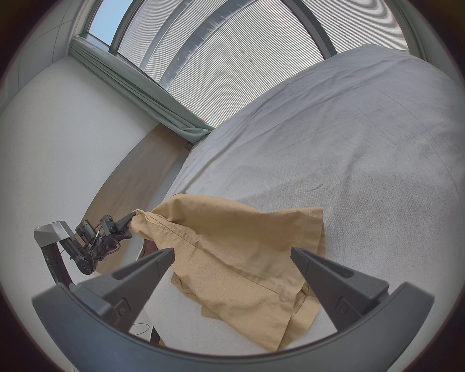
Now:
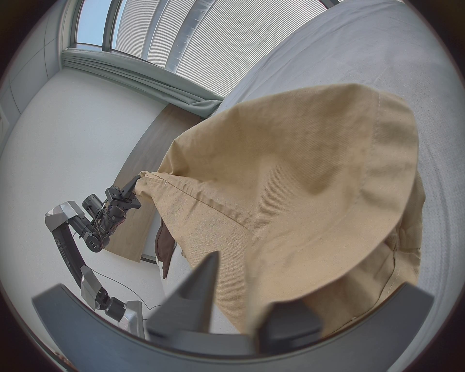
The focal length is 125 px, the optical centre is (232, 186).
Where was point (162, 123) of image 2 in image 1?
[151, 142]
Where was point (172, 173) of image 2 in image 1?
[171, 220]
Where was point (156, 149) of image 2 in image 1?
[141, 168]
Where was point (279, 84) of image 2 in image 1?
[263, 152]
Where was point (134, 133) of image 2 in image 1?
[122, 147]
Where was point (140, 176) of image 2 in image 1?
[136, 213]
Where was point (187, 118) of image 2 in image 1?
[175, 141]
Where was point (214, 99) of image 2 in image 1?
[204, 129]
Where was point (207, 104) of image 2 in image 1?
[196, 132]
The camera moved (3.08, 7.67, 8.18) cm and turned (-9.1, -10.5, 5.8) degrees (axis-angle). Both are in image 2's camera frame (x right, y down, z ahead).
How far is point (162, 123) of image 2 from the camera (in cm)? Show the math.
In image 1: (151, 142)
Lens distortion: too large to triangulate
Depth by eye ≈ 104.1 cm
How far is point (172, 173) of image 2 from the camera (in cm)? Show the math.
In image 1: (171, 220)
Lens distortion: too large to triangulate
Depth by eye ≈ 23.1 cm
